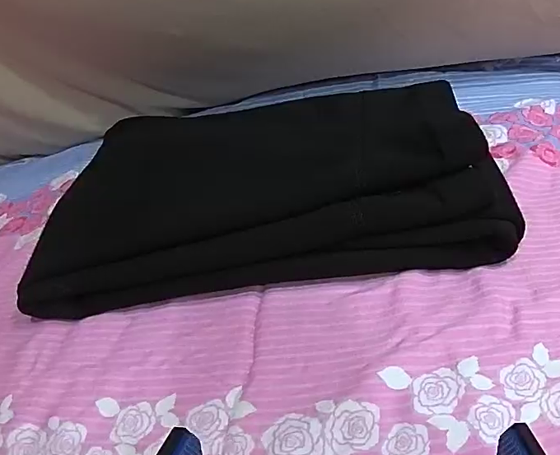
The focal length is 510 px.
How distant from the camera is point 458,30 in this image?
1.427 ft

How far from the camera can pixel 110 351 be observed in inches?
10.74

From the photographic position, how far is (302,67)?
1.598 ft

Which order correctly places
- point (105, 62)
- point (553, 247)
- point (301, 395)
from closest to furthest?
point (301, 395)
point (553, 247)
point (105, 62)

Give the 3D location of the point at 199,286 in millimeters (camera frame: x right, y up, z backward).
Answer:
(-47, -33, -292)

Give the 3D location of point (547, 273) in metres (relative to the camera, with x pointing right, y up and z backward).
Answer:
(0.146, -0.022, -0.253)

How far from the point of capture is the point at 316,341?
0.246 m

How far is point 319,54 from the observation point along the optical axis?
0.467 m

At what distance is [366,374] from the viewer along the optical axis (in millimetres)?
220

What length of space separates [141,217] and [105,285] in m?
0.047

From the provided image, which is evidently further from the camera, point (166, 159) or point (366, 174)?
point (166, 159)

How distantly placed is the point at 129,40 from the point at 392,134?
288 millimetres

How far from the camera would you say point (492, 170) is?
0.276 meters

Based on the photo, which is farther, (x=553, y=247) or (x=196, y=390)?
(x=553, y=247)

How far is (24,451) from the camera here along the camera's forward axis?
0.730 feet

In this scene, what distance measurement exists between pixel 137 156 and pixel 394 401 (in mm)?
269

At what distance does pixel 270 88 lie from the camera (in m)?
0.522

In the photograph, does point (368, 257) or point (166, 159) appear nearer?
point (368, 257)

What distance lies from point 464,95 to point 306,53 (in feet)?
0.512

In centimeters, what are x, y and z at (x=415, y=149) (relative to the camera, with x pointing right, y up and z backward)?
(7.8, 4.7, -28.9)

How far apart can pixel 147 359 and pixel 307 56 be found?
32.6cm

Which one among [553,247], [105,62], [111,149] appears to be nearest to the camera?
[553,247]

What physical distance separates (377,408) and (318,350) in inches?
1.88
